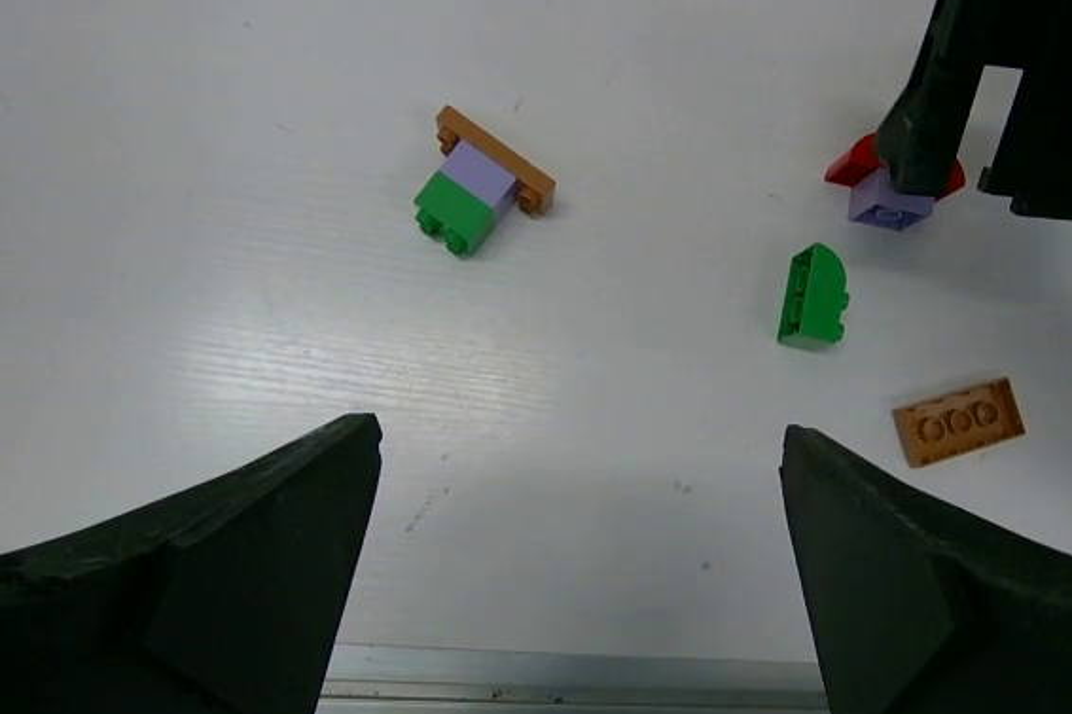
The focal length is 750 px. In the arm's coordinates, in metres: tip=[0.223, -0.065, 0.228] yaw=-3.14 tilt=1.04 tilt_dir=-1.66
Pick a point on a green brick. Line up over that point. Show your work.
Green brick: pixel (817, 296)
Spot straight below the gripper: (526, 457)
Error right in the image: about 0.136 m
Error up in the image: about 0.078 m
Image right, in the arm's axes = (cos(yaw), sin(yaw)) = (cos(-3.14), sin(-3.14)) = (-1.000, -0.002)
Image up, in the arm's axes = (-sin(yaw), cos(yaw)) = (0.002, -1.000)
Move = error right * image right + error up * image up = 0.136 * (-1.000, -0.002) + 0.078 * (0.002, -1.000) = (-0.136, -0.078) m
Target = tip + move = (0.223, -0.065) + (-0.136, -0.078) = (0.087, -0.143) m
Length of the move = sqrt((-0.136)^2 + (-0.078)^2) = 0.157 m
Lined up to begin with (within 0.02 m)? 0.157 >= 0.02, so no
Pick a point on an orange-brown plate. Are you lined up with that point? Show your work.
Orange-brown plate: pixel (957, 423)
Spot straight below the gripper: (526, 457)
Error right in the image: about 0.224 m
Error up in the image: about 0.020 m
Image right, in the arm's axes = (cos(yaw), sin(yaw)) = (cos(-3.14), sin(-3.14)) = (-1.000, -0.002)
Image up, in the arm's axes = (-sin(yaw), cos(yaw)) = (0.002, -1.000)
Move = error right * image right + error up * image up = 0.224 * (-1.000, -0.002) + 0.020 * (0.002, -1.000) = (-0.224, -0.020) m
Target = tip + move = (0.223, -0.065) + (-0.224, -0.020) = (-0.001, -0.085) m
Length of the move = sqrt((-0.224)^2 + (-0.020)^2) = 0.225 m
Lined up (within 0.02 m)? 0.225 >= 0.02, so no
